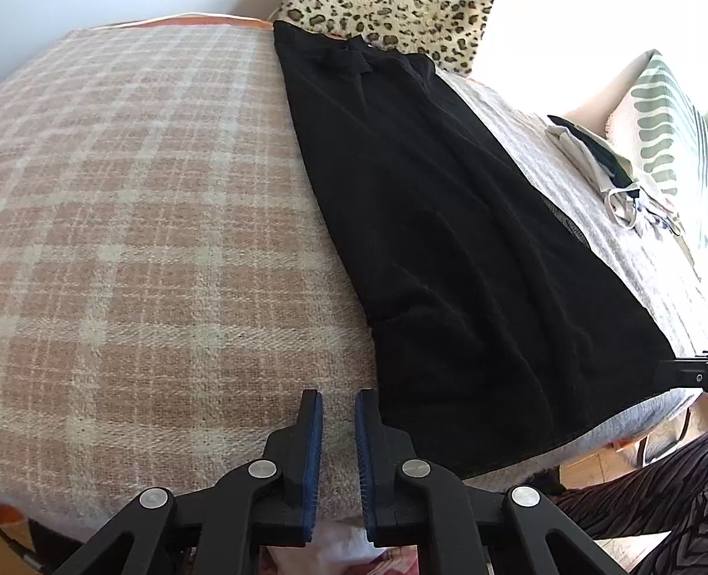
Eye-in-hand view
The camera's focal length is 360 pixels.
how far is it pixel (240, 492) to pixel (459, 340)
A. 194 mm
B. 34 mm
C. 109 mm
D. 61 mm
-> C
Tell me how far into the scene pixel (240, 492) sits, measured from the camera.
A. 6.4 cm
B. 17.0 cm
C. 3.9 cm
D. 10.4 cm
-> A
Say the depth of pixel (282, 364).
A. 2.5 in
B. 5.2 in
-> B
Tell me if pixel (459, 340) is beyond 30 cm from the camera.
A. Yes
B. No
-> B
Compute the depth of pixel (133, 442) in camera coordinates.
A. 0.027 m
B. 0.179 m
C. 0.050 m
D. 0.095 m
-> D
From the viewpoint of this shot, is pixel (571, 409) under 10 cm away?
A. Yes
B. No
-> B
